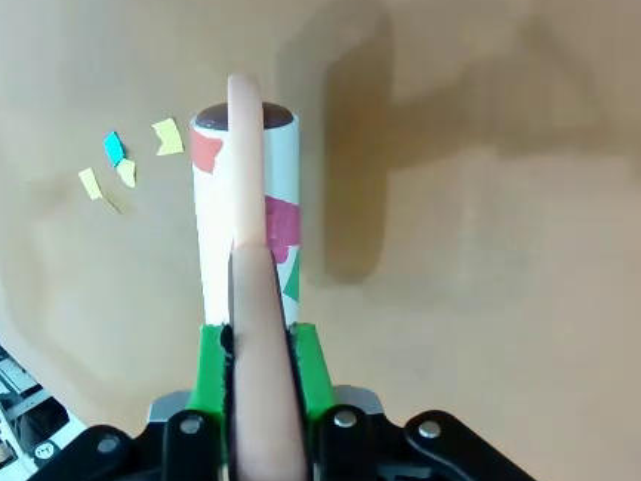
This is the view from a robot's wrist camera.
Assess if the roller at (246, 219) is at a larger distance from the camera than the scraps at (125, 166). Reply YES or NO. NO
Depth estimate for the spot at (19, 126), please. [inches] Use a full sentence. In camera coordinates, the spot at (19, 126) has a depth of 18 inches.
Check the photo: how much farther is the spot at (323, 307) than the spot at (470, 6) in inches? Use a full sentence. The spot at (323, 307) is more remote from the camera than the spot at (470, 6) by 4 inches.
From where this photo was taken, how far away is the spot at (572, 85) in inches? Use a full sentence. The z-distance from the camera to the spot at (572, 85) is 7 inches.
